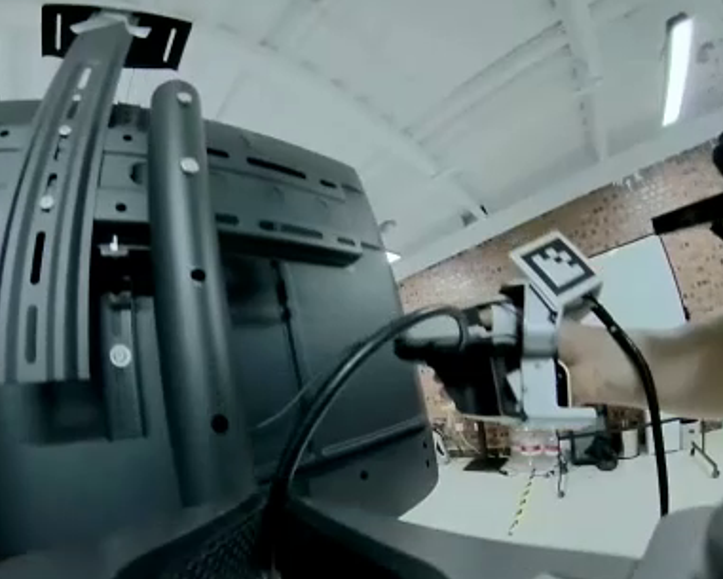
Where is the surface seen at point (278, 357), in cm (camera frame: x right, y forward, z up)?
(-8.9, 29.8, -7.3)

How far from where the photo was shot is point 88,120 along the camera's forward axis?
163mm

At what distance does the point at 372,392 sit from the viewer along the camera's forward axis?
360 millimetres

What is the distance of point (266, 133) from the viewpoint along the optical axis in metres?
1.87

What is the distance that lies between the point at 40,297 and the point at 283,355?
0.24 m

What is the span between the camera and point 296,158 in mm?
512

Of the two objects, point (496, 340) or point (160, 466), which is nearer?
point (160, 466)

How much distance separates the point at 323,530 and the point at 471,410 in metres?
0.24

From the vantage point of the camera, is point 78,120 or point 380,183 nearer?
point 78,120

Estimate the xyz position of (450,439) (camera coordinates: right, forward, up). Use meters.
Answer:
(1.214, 3.398, -1.799)

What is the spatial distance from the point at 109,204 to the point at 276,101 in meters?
1.91

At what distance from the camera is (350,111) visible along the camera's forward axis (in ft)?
6.03

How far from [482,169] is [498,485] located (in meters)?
3.01

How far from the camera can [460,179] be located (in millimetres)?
3039

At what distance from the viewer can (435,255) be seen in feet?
12.99

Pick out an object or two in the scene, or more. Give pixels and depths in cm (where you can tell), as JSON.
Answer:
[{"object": "screen stand", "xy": [61, 192], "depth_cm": 12.7}, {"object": "black cable", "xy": [315, 410]}]

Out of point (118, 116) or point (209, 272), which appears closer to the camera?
point (209, 272)

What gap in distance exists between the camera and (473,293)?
3.60m
